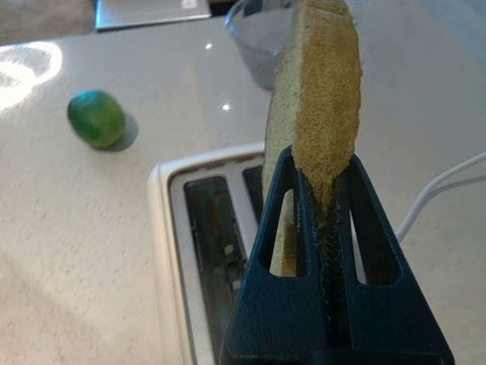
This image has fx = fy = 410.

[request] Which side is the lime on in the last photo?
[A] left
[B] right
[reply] A
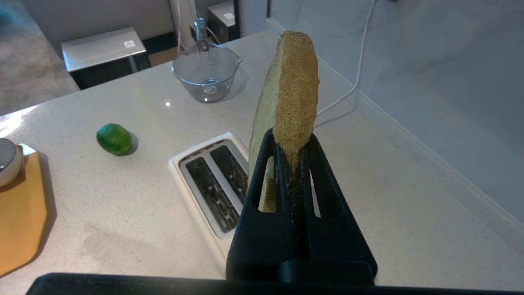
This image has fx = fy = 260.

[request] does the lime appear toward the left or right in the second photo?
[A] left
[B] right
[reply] A
